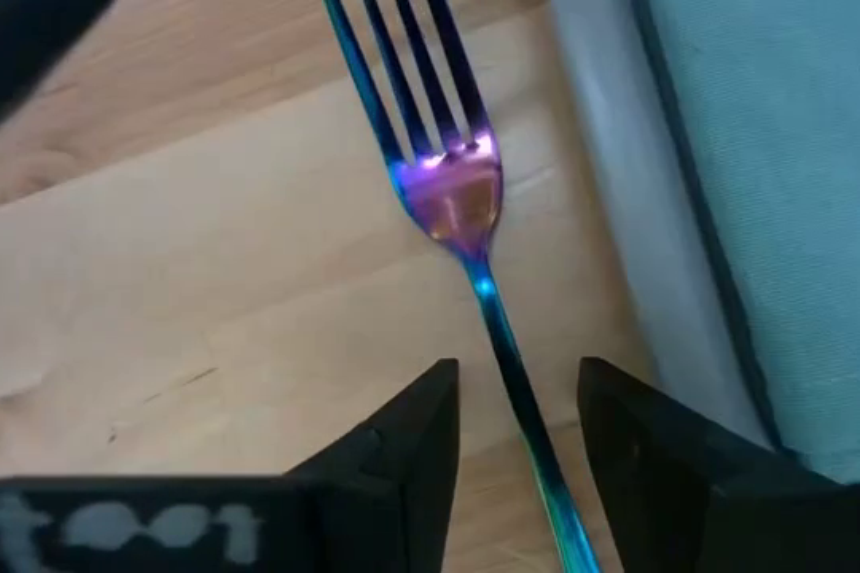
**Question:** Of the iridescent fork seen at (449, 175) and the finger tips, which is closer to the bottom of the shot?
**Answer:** the finger tips

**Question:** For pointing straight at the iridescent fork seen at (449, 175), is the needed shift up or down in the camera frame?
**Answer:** up

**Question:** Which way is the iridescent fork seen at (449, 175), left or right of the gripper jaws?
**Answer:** left

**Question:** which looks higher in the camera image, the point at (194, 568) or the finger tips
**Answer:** the finger tips

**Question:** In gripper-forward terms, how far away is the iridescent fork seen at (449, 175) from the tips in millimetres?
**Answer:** approximately 13 millimeters

